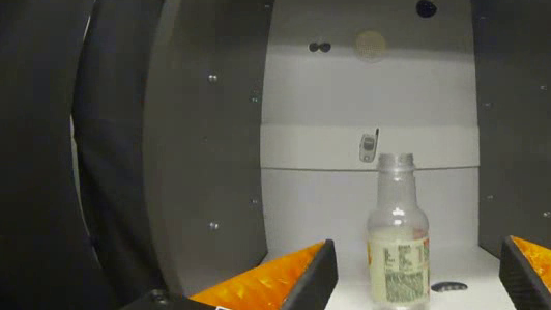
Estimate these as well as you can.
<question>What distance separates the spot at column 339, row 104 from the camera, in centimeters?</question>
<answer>About 49.5cm.</answer>
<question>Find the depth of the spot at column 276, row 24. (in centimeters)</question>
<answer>Somewhere near 51.1cm.</answer>
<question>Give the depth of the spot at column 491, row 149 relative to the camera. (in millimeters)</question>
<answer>I'd say 387mm.</answer>
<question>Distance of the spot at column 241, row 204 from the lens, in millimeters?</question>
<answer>I'd say 431mm.</answer>
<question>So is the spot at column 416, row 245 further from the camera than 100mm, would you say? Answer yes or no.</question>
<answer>Yes</answer>
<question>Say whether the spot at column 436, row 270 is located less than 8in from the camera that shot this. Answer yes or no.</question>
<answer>No</answer>
